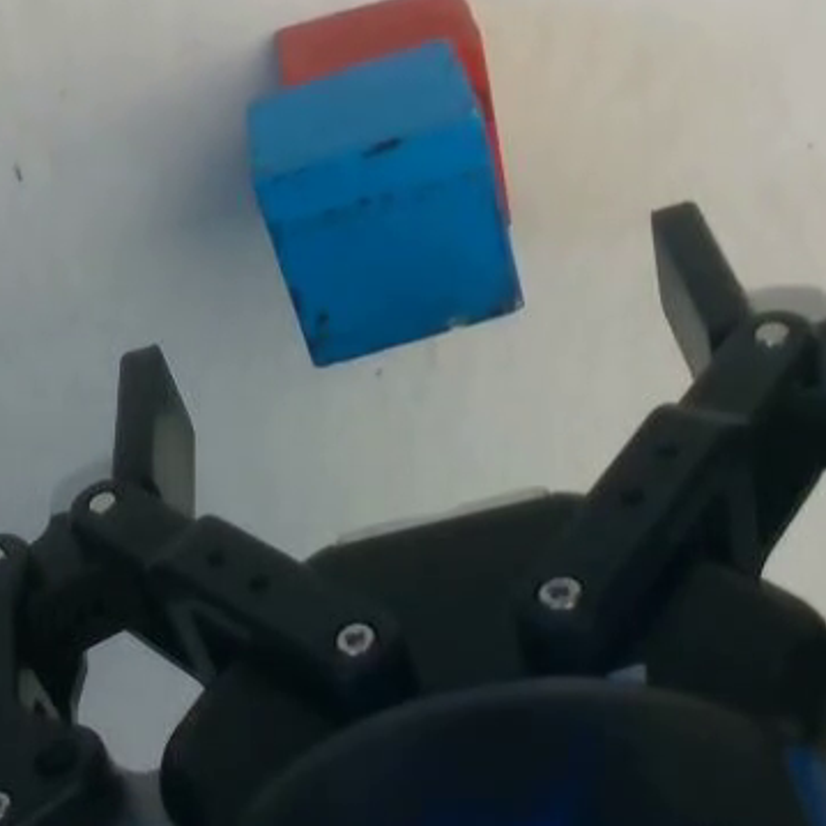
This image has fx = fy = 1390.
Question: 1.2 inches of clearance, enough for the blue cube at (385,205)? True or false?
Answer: False

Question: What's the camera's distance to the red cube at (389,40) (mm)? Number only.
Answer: 342

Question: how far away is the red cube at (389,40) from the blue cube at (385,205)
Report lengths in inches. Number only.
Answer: 2.7

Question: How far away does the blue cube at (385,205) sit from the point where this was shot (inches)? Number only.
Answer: 11.6

